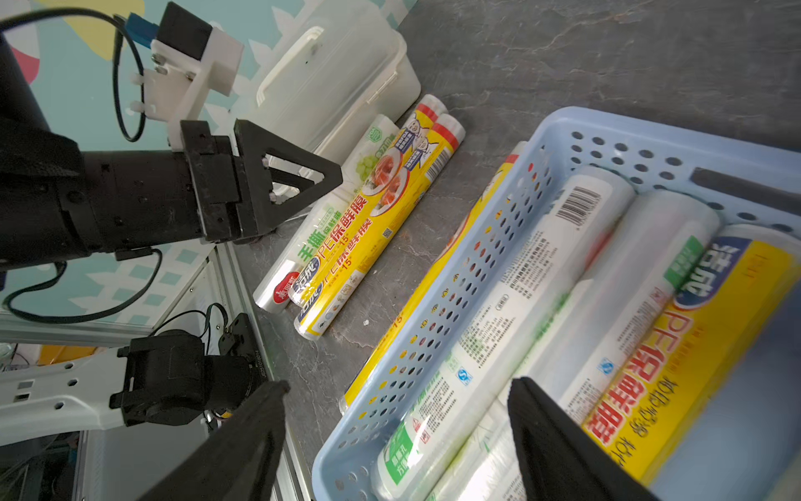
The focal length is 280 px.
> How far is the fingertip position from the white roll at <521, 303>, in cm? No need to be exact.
16 cm
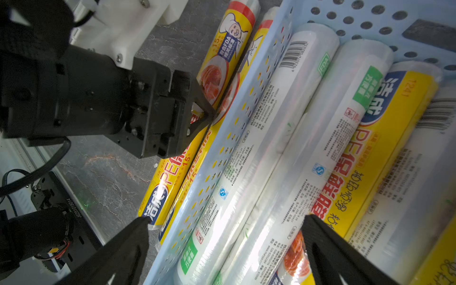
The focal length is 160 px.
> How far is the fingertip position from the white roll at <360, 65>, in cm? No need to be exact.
17 cm
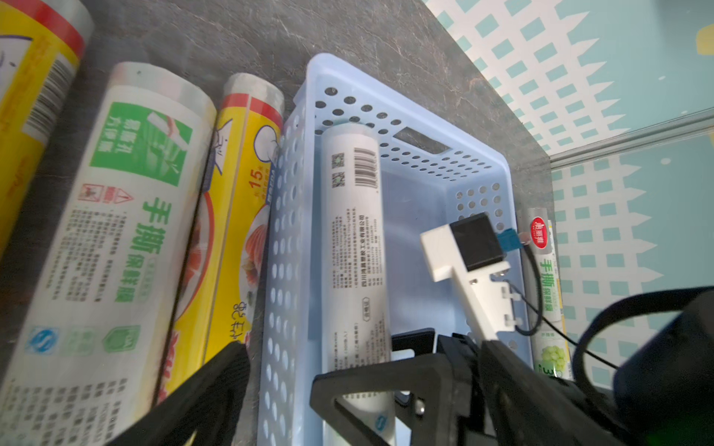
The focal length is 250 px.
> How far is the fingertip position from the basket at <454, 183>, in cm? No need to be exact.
28 cm
